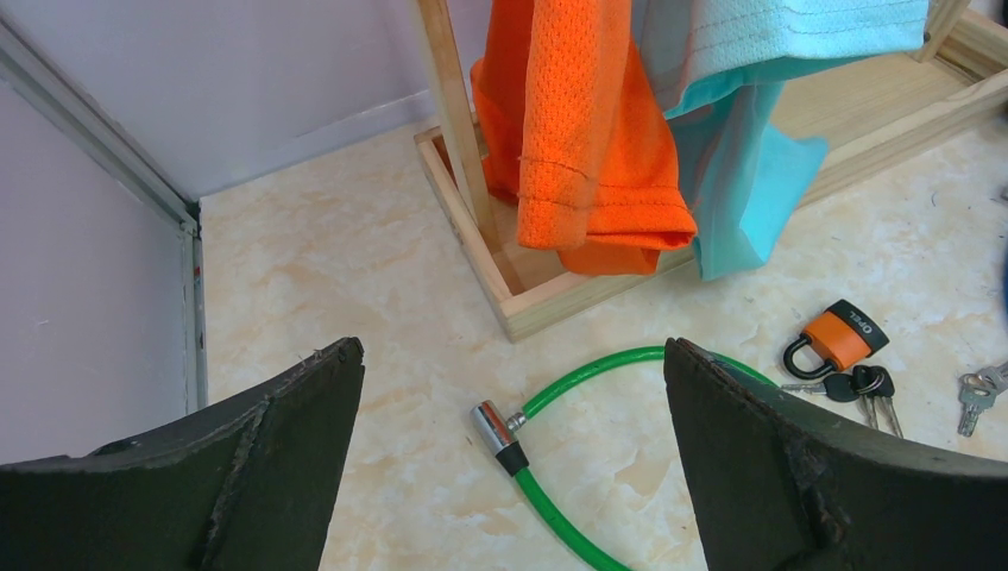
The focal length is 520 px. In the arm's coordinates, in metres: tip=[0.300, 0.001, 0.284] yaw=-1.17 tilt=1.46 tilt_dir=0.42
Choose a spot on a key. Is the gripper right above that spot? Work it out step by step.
Key: pixel (977, 391)
Going straight down, the gripper lands at: (576, 518)
Error right in the image ~ 0.301 m
Error up in the image ~ 0.077 m
Image right, in the arm's axes = (cos(yaw), sin(yaw)) = (cos(-1.17), sin(-1.17)) = (0.390, -0.921)
Image up, in the arm's axes = (-sin(yaw), cos(yaw)) = (0.921, 0.390)
Move = error right * image right + error up * image up = 0.301 * (0.390, -0.921) + 0.077 * (0.921, 0.390) = (0.188, -0.247) m
Target = tip + move = (0.300, 0.001) + (0.188, -0.247) = (0.488, -0.246) m
Distance to move = sqrt(0.188**2 + (-0.247)**2) = 0.310 m
Lined up (within 0.02 m)? 0.310 >= 0.02, so no
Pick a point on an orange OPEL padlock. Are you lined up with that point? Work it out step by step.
Orange OPEL padlock: pixel (845, 338)
Going straight down, the gripper lands at: (576, 518)
Error right in the image ~ 0.214 m
Error up in the image ~ 0.117 m
Image right, in the arm's axes = (cos(yaw), sin(yaw)) = (cos(-1.17), sin(-1.17)) = (0.390, -0.921)
Image up, in the arm's axes = (-sin(yaw), cos(yaw)) = (0.921, 0.390)
Move = error right * image right + error up * image up = 0.214 * (0.390, -0.921) + 0.117 * (0.921, 0.390) = (0.191, -0.151) m
Target = tip + move = (0.300, 0.001) + (0.191, -0.151) = (0.491, -0.150) m
Distance to move = sqrt(0.191**2 + (-0.151)**2) = 0.243 m
Lined up (within 0.02 m)? 0.243 >= 0.02, so no
